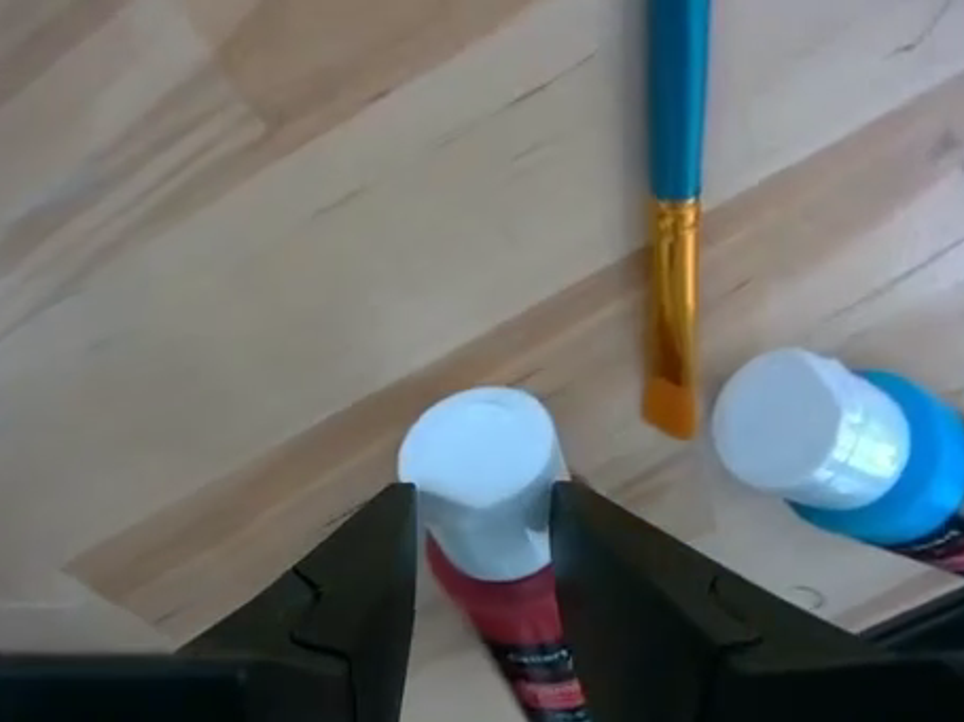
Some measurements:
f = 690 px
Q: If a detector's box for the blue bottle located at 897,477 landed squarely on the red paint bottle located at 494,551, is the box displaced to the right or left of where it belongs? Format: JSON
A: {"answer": "left"}
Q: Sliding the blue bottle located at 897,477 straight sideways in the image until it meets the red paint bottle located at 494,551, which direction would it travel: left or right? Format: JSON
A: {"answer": "left"}
